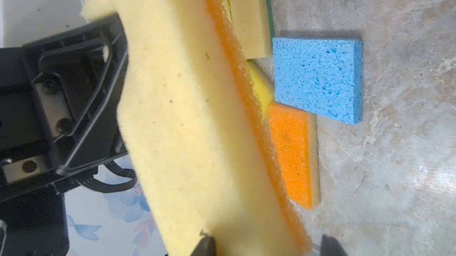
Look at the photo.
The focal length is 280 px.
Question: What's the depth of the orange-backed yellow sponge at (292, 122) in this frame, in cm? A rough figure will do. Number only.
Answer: 32

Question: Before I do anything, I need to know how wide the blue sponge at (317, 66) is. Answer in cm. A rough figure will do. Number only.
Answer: 7

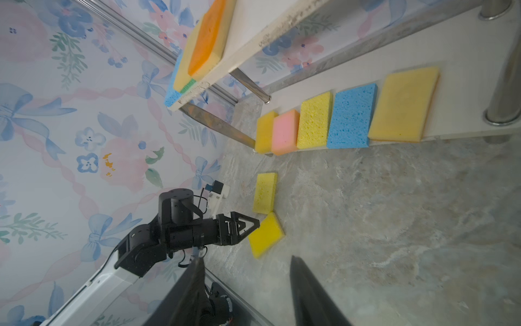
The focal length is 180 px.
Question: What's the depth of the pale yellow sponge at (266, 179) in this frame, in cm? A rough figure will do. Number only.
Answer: 58

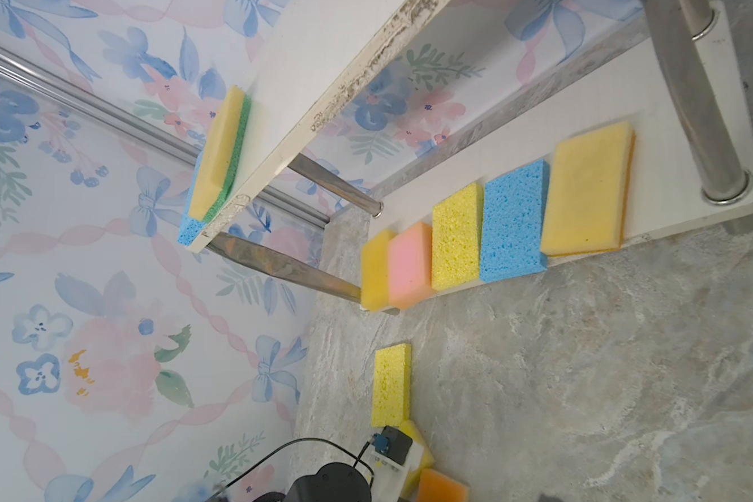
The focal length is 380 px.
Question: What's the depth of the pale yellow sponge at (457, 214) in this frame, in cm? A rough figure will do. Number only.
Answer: 51

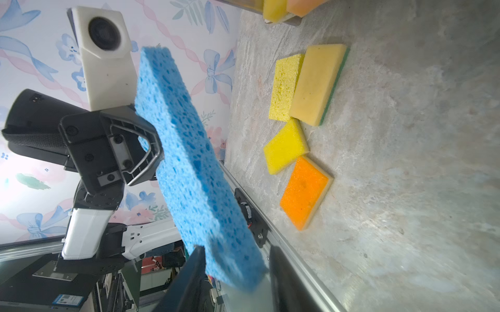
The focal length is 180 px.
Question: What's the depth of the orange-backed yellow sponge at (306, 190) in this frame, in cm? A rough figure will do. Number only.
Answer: 31

